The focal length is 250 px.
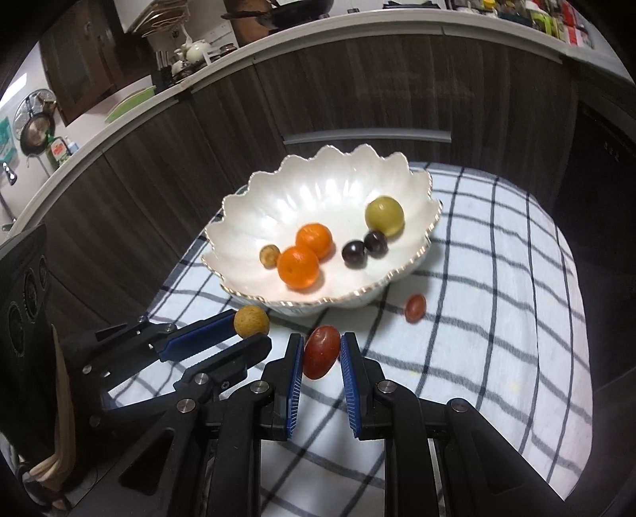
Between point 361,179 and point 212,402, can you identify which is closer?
point 212,402

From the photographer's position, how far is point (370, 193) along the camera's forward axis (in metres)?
0.337

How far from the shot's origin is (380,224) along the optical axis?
0.875 feet

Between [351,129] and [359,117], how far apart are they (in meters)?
0.052

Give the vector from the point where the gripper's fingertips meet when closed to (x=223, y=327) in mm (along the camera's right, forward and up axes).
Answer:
(-64, 17, 3)

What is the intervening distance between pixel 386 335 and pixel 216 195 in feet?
3.496

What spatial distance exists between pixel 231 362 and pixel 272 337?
142mm

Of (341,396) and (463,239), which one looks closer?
(341,396)

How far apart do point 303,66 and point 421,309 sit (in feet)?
2.448

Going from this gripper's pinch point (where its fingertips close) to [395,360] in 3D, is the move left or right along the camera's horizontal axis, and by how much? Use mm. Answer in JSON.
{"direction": "right", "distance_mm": 66}

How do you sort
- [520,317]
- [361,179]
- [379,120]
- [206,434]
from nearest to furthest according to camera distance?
[206,434]
[520,317]
[361,179]
[379,120]

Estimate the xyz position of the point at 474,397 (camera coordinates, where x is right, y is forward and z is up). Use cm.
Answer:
(12.9, 15.7, -10.3)

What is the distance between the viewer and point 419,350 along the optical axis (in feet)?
0.665

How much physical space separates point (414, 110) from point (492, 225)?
1.646 ft

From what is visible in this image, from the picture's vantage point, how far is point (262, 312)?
14.3cm

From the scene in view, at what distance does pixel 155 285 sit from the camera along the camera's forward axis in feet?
2.677

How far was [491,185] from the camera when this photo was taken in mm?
304

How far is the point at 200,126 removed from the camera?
0.828m

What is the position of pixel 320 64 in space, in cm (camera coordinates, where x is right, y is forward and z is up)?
(-0.2, 51.8, 61.5)

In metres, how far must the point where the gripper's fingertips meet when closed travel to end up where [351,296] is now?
0.059

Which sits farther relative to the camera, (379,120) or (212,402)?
(379,120)

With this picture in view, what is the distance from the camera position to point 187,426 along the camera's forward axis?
55mm

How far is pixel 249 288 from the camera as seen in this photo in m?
0.266

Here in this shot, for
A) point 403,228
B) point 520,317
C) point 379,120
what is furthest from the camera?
point 379,120

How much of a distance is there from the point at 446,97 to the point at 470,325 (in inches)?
24.95

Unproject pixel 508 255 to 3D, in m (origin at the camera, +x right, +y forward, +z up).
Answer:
(0.221, 0.228, 0.023)

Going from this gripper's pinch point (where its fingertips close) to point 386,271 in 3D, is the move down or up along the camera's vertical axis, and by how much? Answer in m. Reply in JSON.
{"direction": "up", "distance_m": 0.041}
